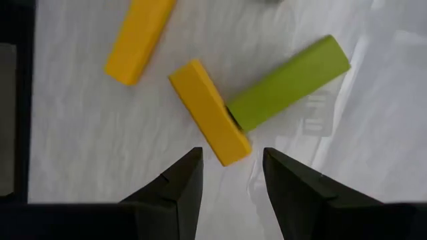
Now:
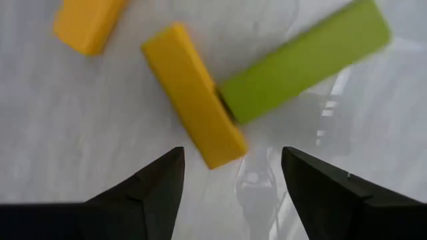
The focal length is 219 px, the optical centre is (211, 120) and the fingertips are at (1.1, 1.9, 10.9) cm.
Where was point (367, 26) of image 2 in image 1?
[333, 57]
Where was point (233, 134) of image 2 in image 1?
[240, 139]
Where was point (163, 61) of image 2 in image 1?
[185, 87]
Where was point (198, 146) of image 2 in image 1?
[213, 148]
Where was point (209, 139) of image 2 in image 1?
[221, 142]
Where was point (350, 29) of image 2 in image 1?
[321, 59]
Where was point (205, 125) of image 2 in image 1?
[218, 132]
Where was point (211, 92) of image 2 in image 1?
[222, 108]
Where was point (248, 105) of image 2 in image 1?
[250, 116]
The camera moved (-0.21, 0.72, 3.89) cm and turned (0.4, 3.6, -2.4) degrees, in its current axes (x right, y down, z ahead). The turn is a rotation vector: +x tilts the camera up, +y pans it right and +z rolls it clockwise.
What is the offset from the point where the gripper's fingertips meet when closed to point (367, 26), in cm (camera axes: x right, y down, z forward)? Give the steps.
Match in image 1: (333, 57)
Lens distortion: small
Without the rotation = (333, 57) rotated by (-0.4, -3.6, 2.4) degrees = (318, 65)
Disparity in x = 318 − 367 = -49 px
Pixels from centre = 318 − 211 = 107 px
Depth = (focal length × move right − pixels from centre × move ahead) / disparity = (219 × (-0.21) − 107 × 3.89) / (-49) = (-45.99 − 416.23) / (-49) = -462.22 / (-49) = 9.4 cm
Right of the camera = (x − centre x) × depth / focal length = (367 − 211) × 9.4 / 219 = 6.7 cm
Down from the camera = (y − centre y) × depth / focal length = (26 − 120) × 9.4 / 219 = -4.0 cm
Offset = (right, down, depth) − fingertips = (6.7, -4.0, 9.4) − (1.1, 1.9, 10.9) = (5.6, -5.9, -1.5) cm
Between the fingers? no
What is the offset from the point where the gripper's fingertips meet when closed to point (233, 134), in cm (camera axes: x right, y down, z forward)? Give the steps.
Match in image 1: (240, 139)
Lens distortion: small
Without the rotation = (240, 139) rotated by (-0.4, -3.6, 2.4) degrees = (225, 141)
Disparity in x = 225 − 233 = -8 px, too small to triangulate
Depth by eye ≈ 11.2 cm
Right of the camera = (x − centre x) × depth / focal length = (233 − 211) × 11.2 / 219 = 1.1 cm
Down from the camera = (y − centre y) × depth / focal length = (134 − 120) × 11.2 / 219 = 0.7 cm
Offset = (right, down, depth) − fingertips = (1.1, 0.7, 11.2) − (1.1, 1.9, 10.9) = (0.0, -1.2, 0.3) cm
Between the fingers? maybe
